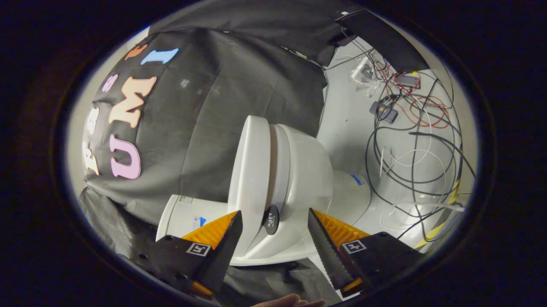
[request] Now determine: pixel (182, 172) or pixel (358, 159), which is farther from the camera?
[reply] Pixel (182, 172)
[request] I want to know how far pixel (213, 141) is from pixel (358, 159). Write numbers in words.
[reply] Sixty-nine centimetres
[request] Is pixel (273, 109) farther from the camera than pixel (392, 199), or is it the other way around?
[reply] Pixel (273, 109)
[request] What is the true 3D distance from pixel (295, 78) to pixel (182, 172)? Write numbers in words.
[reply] Ninety-three centimetres
